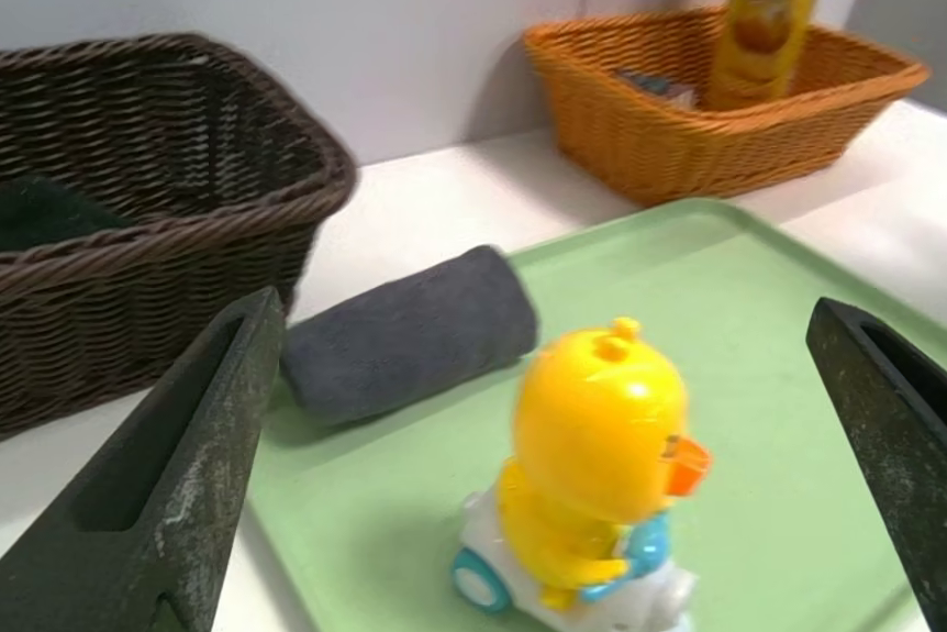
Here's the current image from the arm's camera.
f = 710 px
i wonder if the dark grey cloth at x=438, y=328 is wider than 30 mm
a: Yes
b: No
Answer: a
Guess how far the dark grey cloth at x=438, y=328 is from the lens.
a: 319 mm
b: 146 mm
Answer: a
